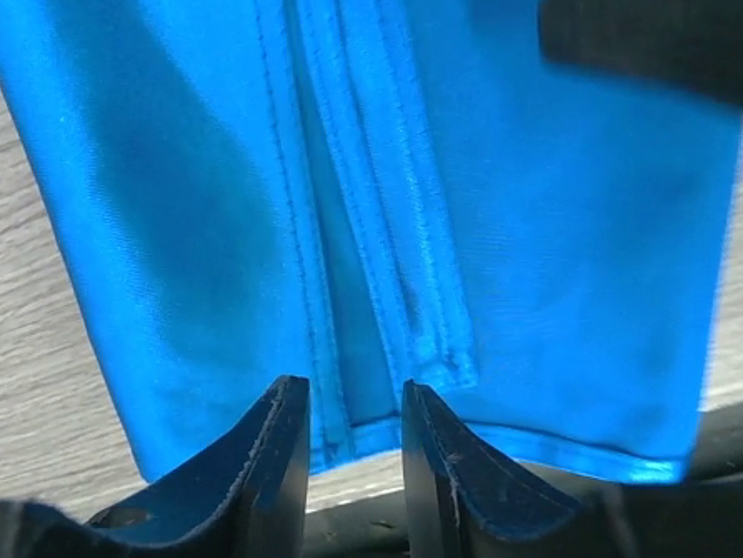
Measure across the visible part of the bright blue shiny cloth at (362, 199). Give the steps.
Physical size ≈ 16.5 cm
Edges: (45, 199), (730, 199)
Size in the image = 730 - 45 = 685 px
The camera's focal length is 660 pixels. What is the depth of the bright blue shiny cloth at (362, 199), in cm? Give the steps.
Distance = focal length · physical size / size in the image = 660 · 16.5 / 685 = 15.9 cm
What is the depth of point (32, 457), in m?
0.21
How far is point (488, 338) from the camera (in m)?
0.17
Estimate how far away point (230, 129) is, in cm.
15.2
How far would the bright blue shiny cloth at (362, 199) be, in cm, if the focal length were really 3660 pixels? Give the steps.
Distance = focal length · physical size / size in the image = 3660 · 16.5 / 685 = 88.2 cm
